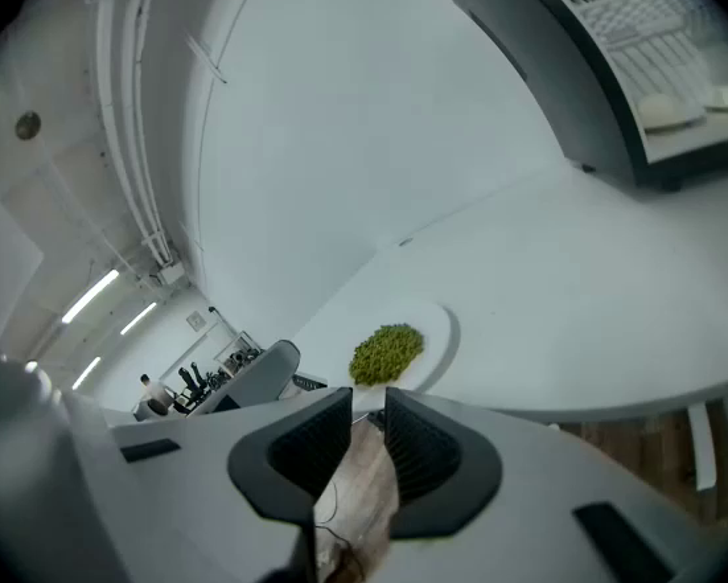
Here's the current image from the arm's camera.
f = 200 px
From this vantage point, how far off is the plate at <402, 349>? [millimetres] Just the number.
197
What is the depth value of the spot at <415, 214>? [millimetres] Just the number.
650
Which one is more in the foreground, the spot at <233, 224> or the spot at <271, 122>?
spot at <271, 122>
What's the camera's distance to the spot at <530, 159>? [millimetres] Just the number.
358
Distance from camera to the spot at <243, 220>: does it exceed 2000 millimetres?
No
